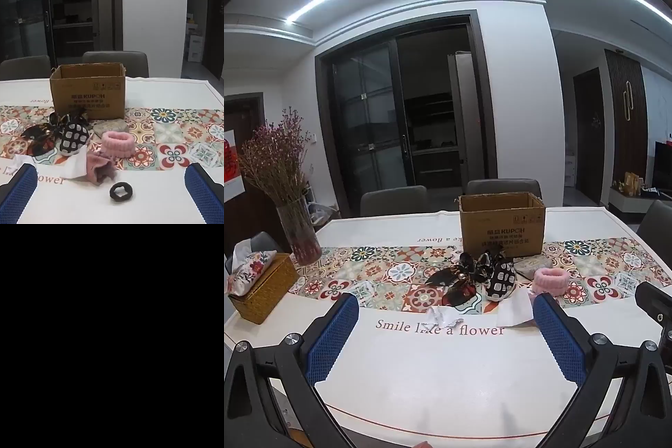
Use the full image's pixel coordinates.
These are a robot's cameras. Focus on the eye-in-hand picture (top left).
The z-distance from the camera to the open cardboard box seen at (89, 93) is 54 cm.
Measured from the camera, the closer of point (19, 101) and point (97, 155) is point (97, 155).
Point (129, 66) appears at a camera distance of 96 cm.
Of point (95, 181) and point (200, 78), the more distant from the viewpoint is point (200, 78).
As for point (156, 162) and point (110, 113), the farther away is point (110, 113).
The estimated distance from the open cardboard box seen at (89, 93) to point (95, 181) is 27 cm.
